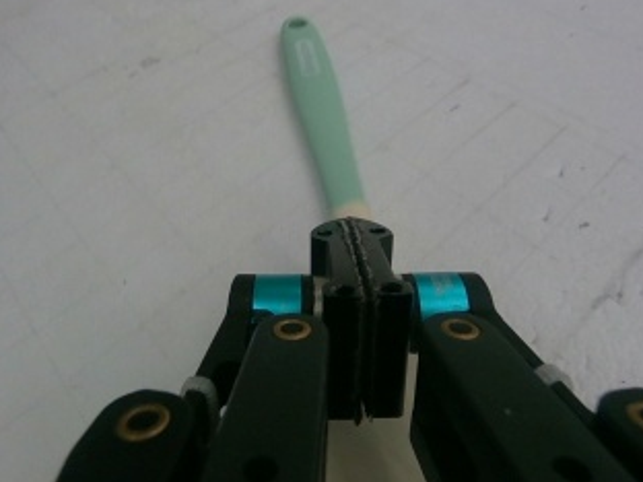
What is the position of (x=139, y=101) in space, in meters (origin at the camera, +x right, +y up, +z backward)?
(-0.073, 0.056, -0.175)

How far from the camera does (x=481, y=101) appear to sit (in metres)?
0.165

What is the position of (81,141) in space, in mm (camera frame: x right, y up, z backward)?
(-91, 38, -164)

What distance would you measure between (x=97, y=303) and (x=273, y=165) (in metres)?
0.070

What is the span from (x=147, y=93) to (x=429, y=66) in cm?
11.4

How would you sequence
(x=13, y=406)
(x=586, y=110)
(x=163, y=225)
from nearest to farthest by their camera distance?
1. (x=13, y=406)
2. (x=163, y=225)
3. (x=586, y=110)

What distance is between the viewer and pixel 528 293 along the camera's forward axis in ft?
0.399

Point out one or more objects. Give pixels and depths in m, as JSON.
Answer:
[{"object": "green handle", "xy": [318, 108], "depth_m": 0.164}]

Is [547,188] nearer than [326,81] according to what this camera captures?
Yes

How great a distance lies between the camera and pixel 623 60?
0.176m

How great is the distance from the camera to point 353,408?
8.2 cm

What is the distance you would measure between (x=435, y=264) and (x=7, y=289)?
4.95 inches

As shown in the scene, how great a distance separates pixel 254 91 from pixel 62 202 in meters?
0.082

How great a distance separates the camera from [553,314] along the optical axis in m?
0.118

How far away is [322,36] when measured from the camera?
0.640 ft

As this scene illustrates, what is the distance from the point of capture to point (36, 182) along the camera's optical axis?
152 mm

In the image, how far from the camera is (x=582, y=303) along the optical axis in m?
0.119

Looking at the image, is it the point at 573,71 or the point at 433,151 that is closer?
the point at 433,151
